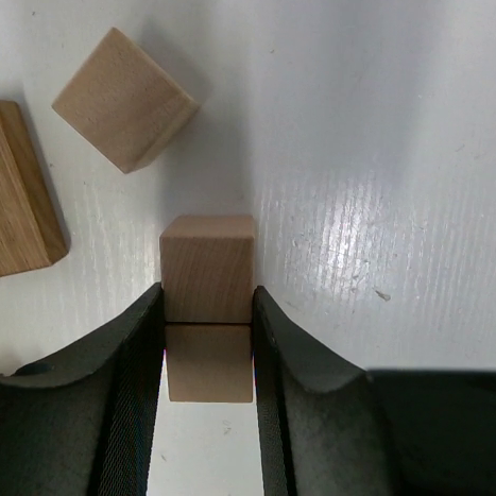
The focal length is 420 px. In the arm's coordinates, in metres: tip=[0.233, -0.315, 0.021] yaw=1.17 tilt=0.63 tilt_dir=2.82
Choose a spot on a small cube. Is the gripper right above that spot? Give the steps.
Small cube: pixel (207, 251)
Going straight down, the gripper lands at: (209, 293)
Error right in the picture ≈ 0.000 m
Error up in the picture ≈ 0.020 m
Picture right, in the arm's axes = (cos(yaw), sin(yaw)) = (cos(1.17), sin(1.17)) = (0.390, 0.921)
Picture up, in the arm's axes = (-sin(yaw), cos(yaw)) = (-0.921, 0.390)
Move = error right × picture right + error up × picture up = 0.000 × (0.390, 0.921) + 0.020 × (-0.921, 0.390) = (-0.018, 0.008) m
Target = tip + move = (0.233, -0.315) + (-0.018, 0.008) = (0.215, -0.307) m
Distance to move = √((-0.018)² + 0.008²) = 0.01970 m
Lined up (within 0.02 m)? 0.01970 < 0.02, so yes
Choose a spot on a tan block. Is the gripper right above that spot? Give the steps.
Tan block: pixel (122, 102)
Going straight down, the gripper lands at: (209, 293)
Error right in the picture ≈ -0.024 m
Error up in the picture ≈ 0.064 m
Picture right, in the arm's axes = (cos(yaw), sin(yaw)) = (cos(1.17), sin(1.17)) = (0.390, 0.921)
Picture up, in the arm's axes = (-sin(yaw), cos(yaw)) = (-0.921, 0.390)
Move = error right × picture right + error up × picture up = -0.024 × (0.390, 0.921) + 0.064 × (-0.921, 0.390) = (-0.068, 0.003) m
Target = tip + move = (0.233, -0.315) + (-0.068, 0.003) = (0.165, -0.312) m
Distance to move = √((-0.068)² + 0.003²) = 0.068 m
Lined up (within 0.02 m)? 0.068 ≥ 0.02, so no
